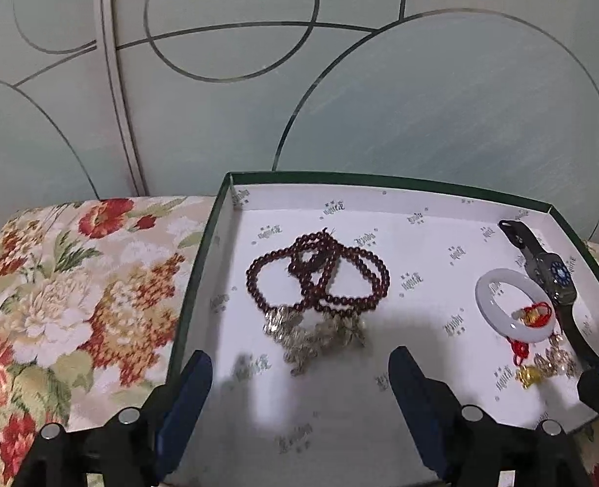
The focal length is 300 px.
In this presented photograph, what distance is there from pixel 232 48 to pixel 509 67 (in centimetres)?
25.1

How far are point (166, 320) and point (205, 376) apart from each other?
0.082 m

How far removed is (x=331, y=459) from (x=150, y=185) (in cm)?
31.0

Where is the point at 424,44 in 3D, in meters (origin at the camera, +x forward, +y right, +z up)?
(0.198, 0.104, 0.173)

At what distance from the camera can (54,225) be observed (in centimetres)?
23.2

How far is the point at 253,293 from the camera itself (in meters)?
0.176

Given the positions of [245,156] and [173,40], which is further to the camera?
[245,156]

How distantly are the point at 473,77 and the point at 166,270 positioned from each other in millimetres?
304

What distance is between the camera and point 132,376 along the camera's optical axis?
133mm

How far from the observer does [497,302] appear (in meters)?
0.180

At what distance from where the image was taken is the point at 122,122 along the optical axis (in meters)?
0.246

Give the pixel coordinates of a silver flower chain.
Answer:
(311, 334)

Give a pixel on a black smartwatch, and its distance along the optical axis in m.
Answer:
(554, 280), 0.173 m

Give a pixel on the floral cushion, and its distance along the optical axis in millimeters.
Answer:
(52,321), 152 millimeters

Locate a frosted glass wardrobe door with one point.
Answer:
(297,71)

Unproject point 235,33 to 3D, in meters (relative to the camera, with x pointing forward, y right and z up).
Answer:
(0.201, -0.053, 0.177)

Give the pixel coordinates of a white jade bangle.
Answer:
(512, 304)

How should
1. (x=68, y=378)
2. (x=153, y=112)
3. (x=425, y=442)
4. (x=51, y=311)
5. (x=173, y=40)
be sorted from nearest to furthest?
(x=425, y=442), (x=68, y=378), (x=51, y=311), (x=173, y=40), (x=153, y=112)

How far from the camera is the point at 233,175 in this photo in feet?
0.731

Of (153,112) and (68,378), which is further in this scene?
(153,112)

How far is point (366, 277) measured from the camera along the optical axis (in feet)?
0.627

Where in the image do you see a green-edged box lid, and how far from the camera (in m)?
(194, 312), 0.137 m

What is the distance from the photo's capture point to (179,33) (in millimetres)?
197
